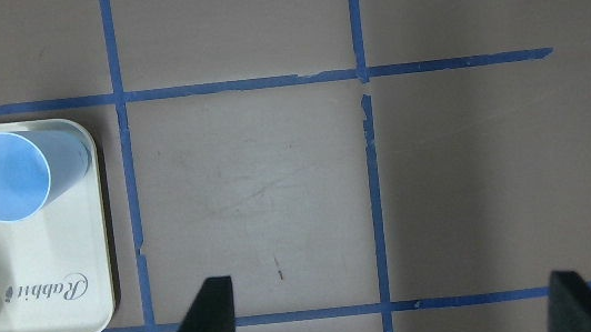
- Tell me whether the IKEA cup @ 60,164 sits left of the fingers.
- yes
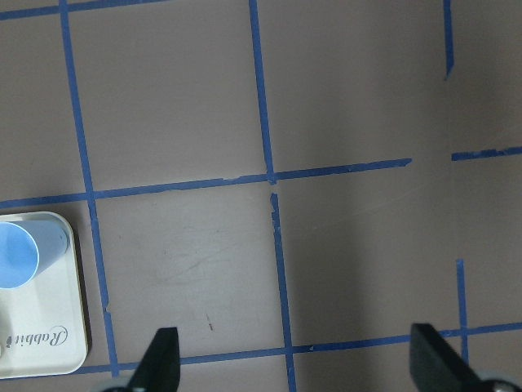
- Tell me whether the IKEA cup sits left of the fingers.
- yes
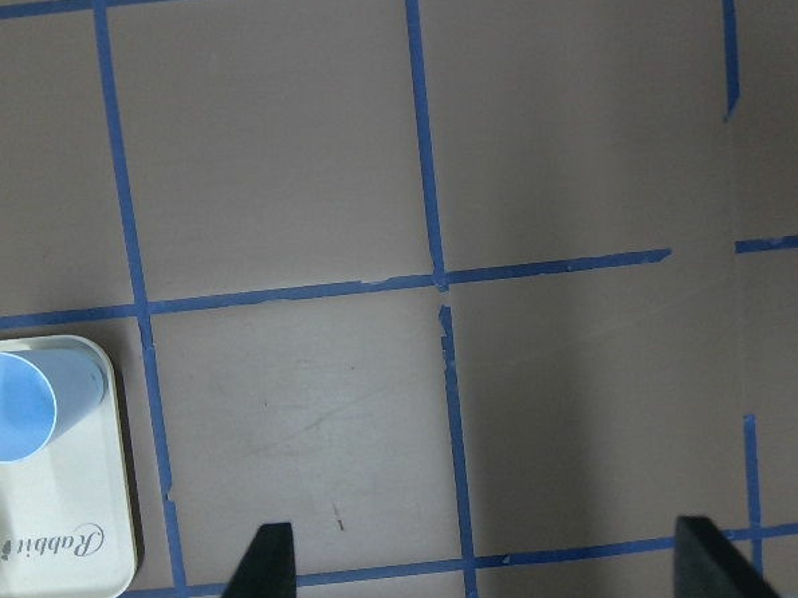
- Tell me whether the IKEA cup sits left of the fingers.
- yes
